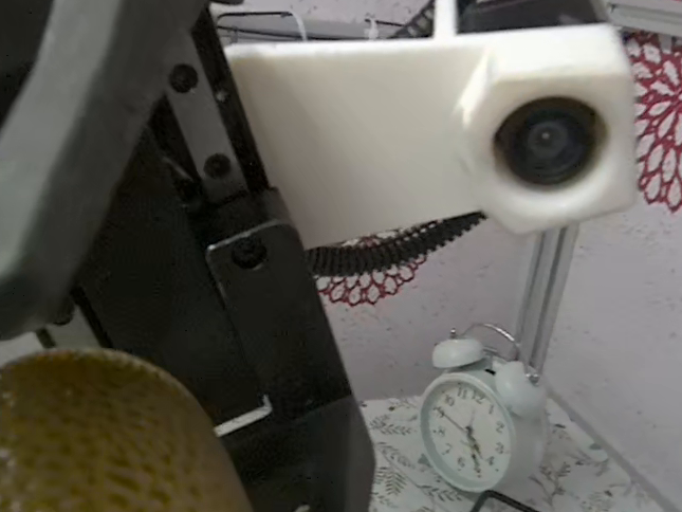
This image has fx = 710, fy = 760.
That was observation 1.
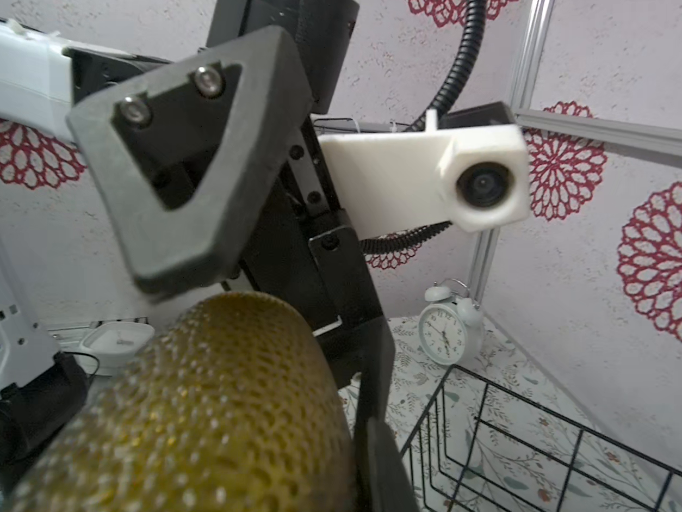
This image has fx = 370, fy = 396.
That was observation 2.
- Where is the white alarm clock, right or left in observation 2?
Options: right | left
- right
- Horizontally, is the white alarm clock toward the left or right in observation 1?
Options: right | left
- right
